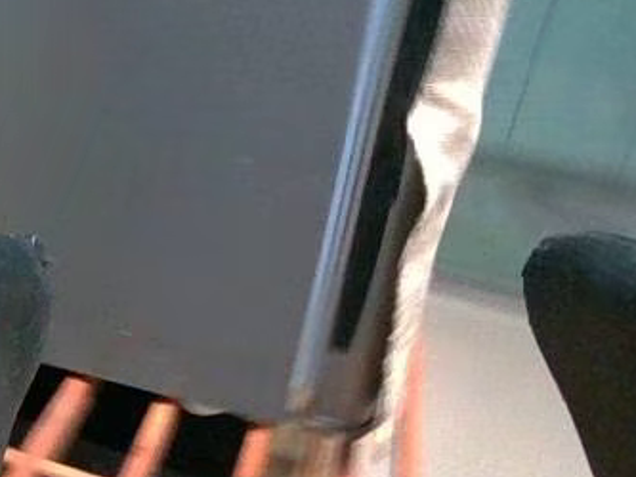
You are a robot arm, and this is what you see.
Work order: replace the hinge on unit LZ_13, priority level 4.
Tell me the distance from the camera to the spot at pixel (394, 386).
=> The range from the camera to the spot at pixel (394, 386) is 32.9 centimetres.
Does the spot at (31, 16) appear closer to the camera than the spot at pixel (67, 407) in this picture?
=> yes
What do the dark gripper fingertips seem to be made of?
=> Rubber or soft plastic
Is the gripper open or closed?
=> The gripper is open.
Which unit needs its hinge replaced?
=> The hinge needs replacing on unit LZ_13.
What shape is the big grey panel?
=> Rectangular
